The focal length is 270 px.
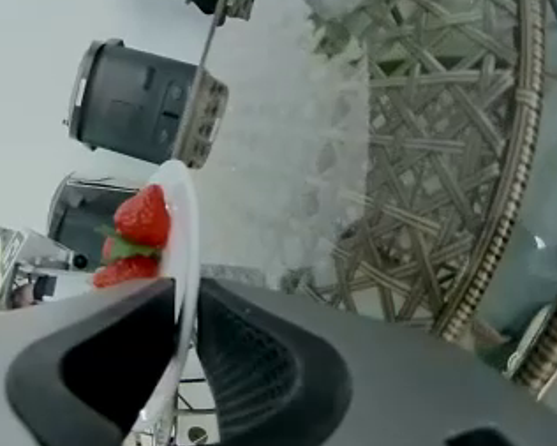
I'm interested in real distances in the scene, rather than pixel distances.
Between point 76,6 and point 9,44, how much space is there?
0.566 metres

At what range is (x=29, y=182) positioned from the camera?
4.650 ft

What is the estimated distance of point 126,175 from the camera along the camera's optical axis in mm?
1744

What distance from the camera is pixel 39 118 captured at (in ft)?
4.088

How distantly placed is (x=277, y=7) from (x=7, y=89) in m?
2.021

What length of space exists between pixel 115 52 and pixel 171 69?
29.8cm

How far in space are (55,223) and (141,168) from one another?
0.820m

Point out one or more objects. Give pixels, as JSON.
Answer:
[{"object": "table", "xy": [457, 134]}]

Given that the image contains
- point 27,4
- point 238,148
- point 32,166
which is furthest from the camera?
point 32,166

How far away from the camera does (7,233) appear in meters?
2.928

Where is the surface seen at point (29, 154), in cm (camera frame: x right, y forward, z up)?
(-176.6, 132.1, 41.2)

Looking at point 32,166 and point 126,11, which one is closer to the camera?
point 126,11

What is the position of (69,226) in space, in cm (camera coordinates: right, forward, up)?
(-107.0, 113.3, -7.4)

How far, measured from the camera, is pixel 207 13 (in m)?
1.195

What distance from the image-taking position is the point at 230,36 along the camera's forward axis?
422 millimetres

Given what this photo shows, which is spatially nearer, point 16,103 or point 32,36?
point 32,36

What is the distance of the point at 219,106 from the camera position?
1.405ft

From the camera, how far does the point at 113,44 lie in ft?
2.980
